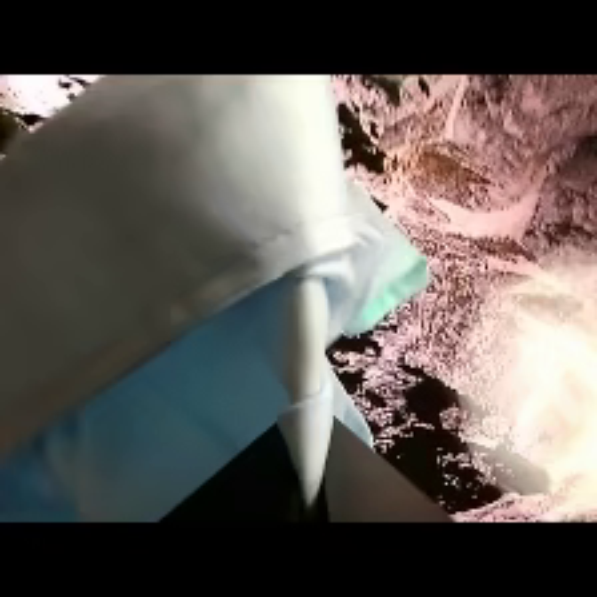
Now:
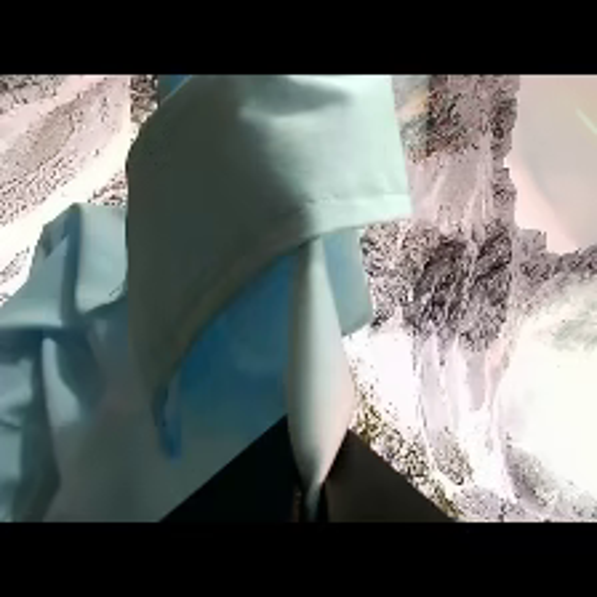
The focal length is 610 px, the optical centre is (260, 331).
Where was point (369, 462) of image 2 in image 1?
on the gripper
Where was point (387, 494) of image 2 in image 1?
on the gripper
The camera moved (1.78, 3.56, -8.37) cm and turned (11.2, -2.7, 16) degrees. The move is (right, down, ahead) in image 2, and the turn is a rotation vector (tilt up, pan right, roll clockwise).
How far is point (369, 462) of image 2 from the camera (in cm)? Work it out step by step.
In image 1: it moves with the camera, so can't triangulate
Estimated depth ≈ 12.6 cm
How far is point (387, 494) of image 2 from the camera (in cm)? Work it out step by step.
In image 1: it moves with the camera, so can't triangulate
Estimated depth ≈ 11.2 cm
